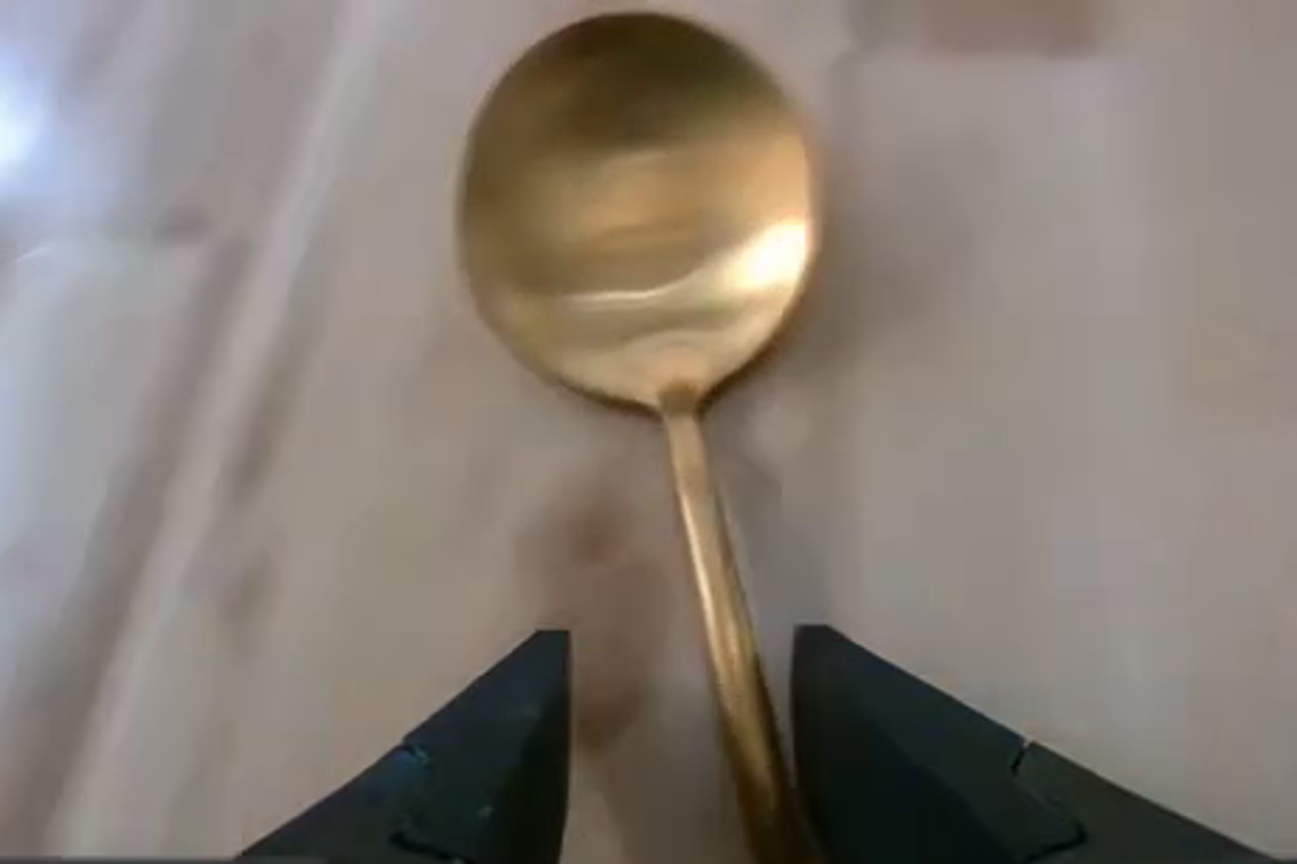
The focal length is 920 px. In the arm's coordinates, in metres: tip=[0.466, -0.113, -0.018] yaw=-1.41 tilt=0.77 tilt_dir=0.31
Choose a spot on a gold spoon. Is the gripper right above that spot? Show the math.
Gold spoon: pixel (637, 201)
Where the gripper would land: (692, 673)
Offset right in the image ≈ -0.003 m
Offset up in the image ≈ 0.046 m
Image right, in the arm's axes = (cos(yaw), sin(yaw)) = (cos(-1.41), sin(-1.41)) = (0.160, -0.987)
Image up, in the arm's axes = (-sin(yaw), cos(yaw)) = (0.987, 0.160)
Move = offset right × image right + offset up × image up = -0.003 × (0.160, -0.987) + 0.046 × (0.987, 0.160) = (0.045, 0.010) m
New position = tip + move = (0.466, -0.113) + (0.045, 0.010) = (0.511, -0.103) m
Distance to move = √(0.045² + 0.010²) = 0.046 m
Lined up (within 0.02 m)? 0.046 ≥ 0.02, so no
